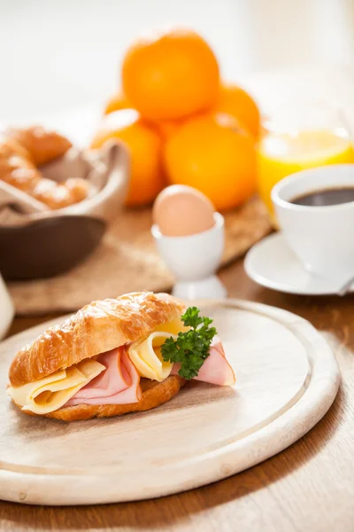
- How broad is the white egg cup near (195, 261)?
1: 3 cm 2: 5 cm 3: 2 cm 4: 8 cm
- 2
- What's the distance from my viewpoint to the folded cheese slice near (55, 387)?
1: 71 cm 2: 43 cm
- 1
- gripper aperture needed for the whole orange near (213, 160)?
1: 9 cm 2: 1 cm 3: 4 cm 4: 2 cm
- 1
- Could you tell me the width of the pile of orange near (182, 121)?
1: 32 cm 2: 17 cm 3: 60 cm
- 2
